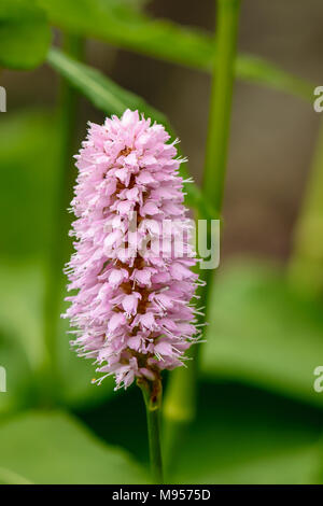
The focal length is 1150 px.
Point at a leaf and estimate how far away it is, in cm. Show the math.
Pixel: (118, 104)
Endpoints: (52, 48), (215, 214)
Apparent size = sqrt((215 - 52)^2 + (214 - 48)^2) = 233 px
Physical size: about 5.5 cm
Depth = focal length * physical size / apparent size = 1150 * 5.5 / 233 = 27.1 cm
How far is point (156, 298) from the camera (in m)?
0.219
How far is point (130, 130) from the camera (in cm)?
22.1
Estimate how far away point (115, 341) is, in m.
0.220
